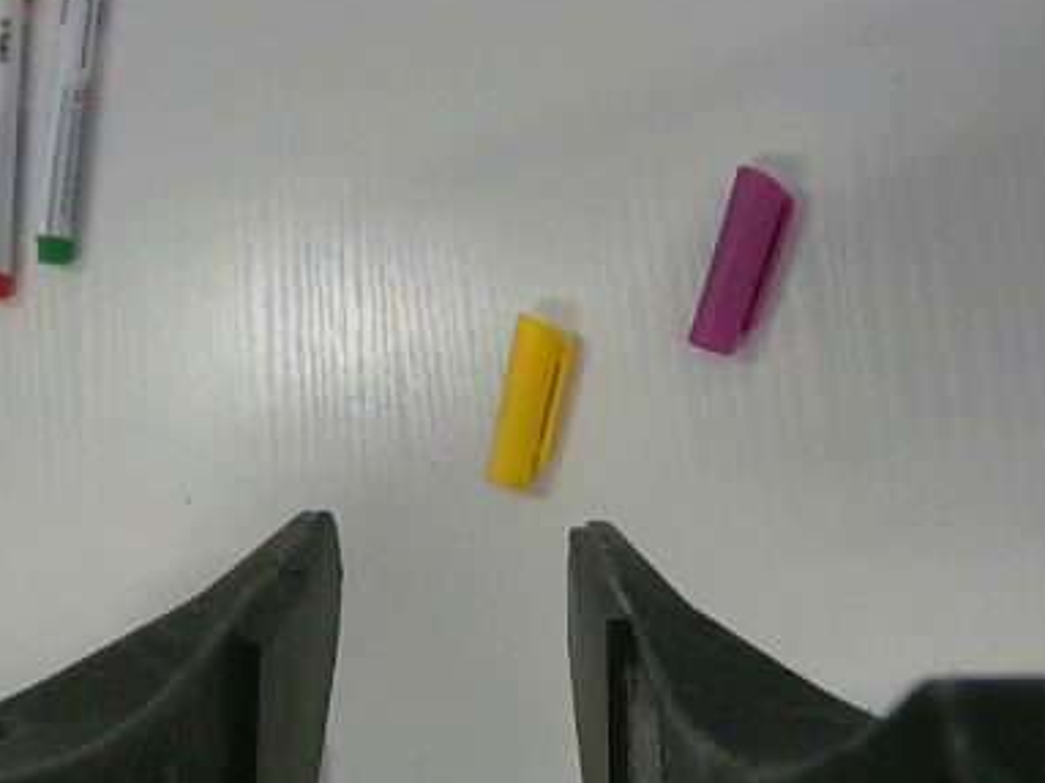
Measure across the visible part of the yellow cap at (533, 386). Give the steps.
Real span ~ 4.0 cm
Opposite edges: (511, 487), (548, 325)
Span in pixels = sqrt((548 - 511)**2 + (487 - 325)**2) = 166 px
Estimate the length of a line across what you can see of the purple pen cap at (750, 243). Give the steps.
Real span ~ 4.0 cm
Opposite edges: (718, 350), (770, 178)
Span in pixels = sqrt((770 - 718)**2 + (350 - 178)**2) = 180 px
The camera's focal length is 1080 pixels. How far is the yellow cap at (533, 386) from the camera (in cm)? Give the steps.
Depth = focal length * real span / span in pixels = 1080 * 4.0 / 166 = 26.0 cm
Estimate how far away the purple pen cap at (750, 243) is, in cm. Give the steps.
Depth = focal length * real span / span in pixels = 1080 * 4.0 / 180 = 24.0 cm
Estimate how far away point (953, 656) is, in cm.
22.5
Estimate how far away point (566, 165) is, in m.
0.27
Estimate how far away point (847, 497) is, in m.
0.24
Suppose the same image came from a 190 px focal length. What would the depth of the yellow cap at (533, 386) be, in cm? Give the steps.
Depth = focal length * real span / span in pixels = 190 * 4.0 / 166 = 4.6 cm
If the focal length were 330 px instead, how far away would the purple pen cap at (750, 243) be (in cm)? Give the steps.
Depth = focal length * real span / span in pixels = 330 * 4.0 / 180 = 7.3 cm
